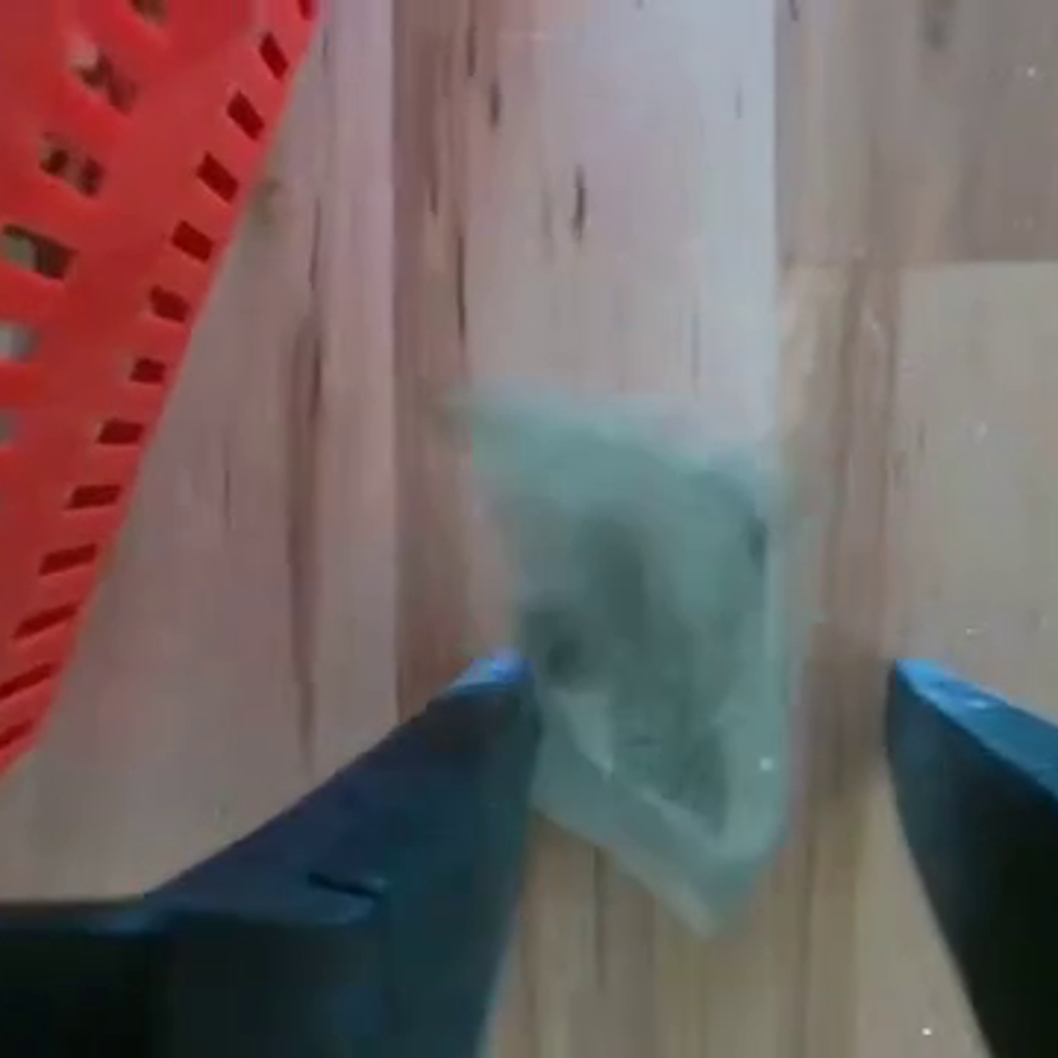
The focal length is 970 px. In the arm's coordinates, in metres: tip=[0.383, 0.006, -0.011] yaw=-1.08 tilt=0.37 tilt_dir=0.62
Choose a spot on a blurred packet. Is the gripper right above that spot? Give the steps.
Blurred packet: pixel (645, 662)
Where the gripper would land: (719, 695)
Error right in the image: about -0.008 m
Error up in the image: about 0.004 m
Image right, in the arm's axes = (cos(yaw), sin(yaw)) = (cos(-1.08), sin(-1.08)) = (0.471, -0.882)
Image up, in the arm's axes = (-sin(yaw), cos(yaw)) = (0.882, 0.471)
Move = error right * image right + error up * image up = -0.008 * (0.471, -0.882) + 0.004 * (0.882, 0.471) = (0.000, 0.009) m
Target = tip + move = (0.383, 0.006) + (0.000, 0.009) = (0.383, 0.015) m
Distance to move = sqrt(0.000^2 + 0.009^2) = 0.009 m
Lined up (within 0.02 m)? 0.009 < 0.02, so yes
